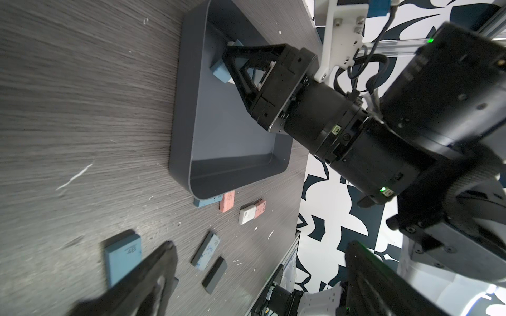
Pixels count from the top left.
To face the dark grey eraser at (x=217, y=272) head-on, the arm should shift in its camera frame down.
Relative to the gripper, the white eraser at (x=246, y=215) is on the left.
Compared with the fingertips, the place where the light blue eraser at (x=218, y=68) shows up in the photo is higher.
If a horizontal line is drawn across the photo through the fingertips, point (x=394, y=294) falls below it.
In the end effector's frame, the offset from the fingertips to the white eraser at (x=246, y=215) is 20 millimeters to the left, 165 millimeters down and 186 millimeters forward.
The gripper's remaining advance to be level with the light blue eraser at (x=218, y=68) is 165 millimeters.
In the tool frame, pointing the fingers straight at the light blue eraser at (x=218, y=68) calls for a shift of 45 millimeters to the left and 76 millimeters up.
